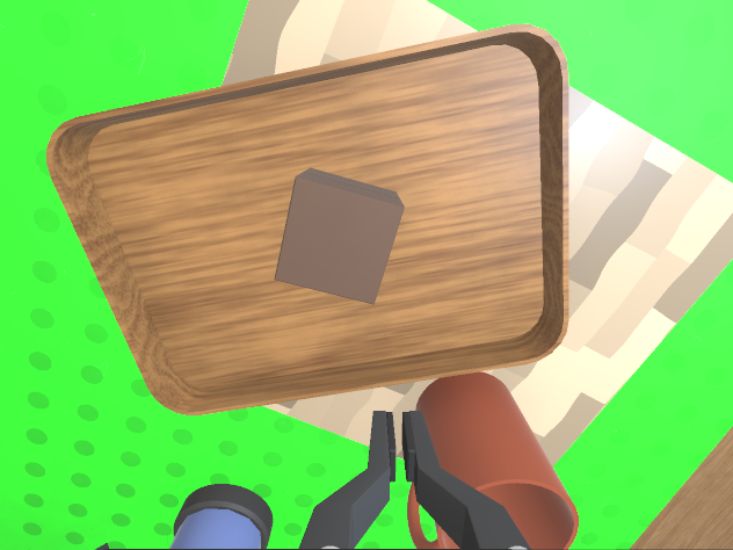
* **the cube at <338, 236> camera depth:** 20.8 centimetres
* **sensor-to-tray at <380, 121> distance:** 24.4 centimetres
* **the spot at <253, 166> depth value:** 25.3 centimetres
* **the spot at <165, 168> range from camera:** 25.3 centimetres
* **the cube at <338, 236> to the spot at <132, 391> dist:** 24.7 centimetres
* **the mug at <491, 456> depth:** 23.1 centimetres
